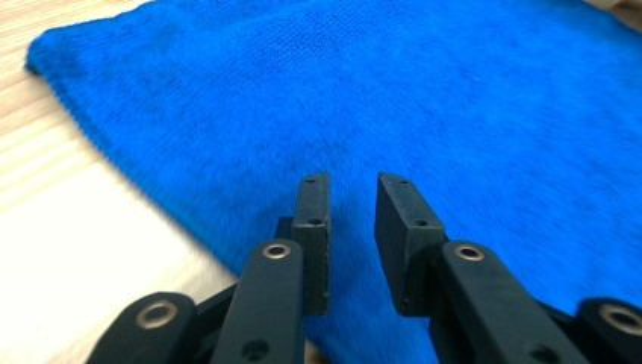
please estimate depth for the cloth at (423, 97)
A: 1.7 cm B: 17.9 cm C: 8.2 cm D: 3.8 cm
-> B
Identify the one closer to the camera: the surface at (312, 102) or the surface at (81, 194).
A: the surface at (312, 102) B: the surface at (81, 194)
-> B
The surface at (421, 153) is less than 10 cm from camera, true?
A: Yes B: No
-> B
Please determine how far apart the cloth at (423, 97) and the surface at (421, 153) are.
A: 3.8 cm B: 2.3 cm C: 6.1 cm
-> A
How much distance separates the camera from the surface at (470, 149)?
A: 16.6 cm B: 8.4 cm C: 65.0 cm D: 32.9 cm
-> A
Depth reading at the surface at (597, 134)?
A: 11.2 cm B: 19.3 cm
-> B
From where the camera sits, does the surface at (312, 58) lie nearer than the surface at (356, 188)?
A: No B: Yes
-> A
